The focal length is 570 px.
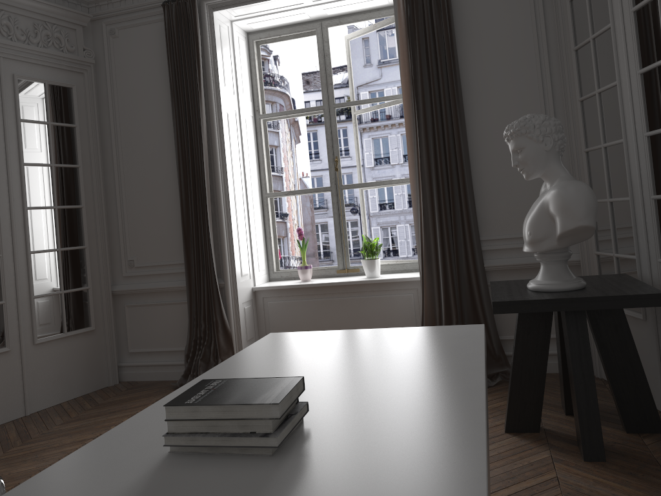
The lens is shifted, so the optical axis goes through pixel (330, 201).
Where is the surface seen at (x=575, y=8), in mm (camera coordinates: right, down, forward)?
(1581, -1244, 3681)

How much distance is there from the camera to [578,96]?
3.72 meters

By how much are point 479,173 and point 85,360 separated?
342cm

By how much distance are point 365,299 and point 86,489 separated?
3724 millimetres

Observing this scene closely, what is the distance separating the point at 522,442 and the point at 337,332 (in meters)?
1.28

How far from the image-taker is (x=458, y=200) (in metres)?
4.09

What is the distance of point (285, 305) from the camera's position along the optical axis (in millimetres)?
4893

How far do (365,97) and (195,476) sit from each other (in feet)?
23.6

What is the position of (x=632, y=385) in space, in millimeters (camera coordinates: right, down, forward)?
(1520, 924, 2873)

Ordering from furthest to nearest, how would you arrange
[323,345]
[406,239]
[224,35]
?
[406,239] → [224,35] → [323,345]

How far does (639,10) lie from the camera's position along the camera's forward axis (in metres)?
2.98

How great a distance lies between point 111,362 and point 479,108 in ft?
11.8

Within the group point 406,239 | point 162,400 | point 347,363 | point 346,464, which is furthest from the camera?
point 406,239

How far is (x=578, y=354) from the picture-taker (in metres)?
2.72

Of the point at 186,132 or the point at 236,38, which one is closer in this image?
the point at 186,132

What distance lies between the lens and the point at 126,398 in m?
4.35

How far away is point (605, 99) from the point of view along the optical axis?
341 centimetres

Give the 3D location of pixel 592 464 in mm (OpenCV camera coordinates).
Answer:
(1190, 1189, 2587)

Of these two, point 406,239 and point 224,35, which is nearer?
point 224,35

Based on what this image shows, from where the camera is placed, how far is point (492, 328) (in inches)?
158

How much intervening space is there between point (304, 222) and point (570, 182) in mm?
5554

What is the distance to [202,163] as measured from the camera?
4621 millimetres

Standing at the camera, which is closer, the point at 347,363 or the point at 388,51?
the point at 347,363
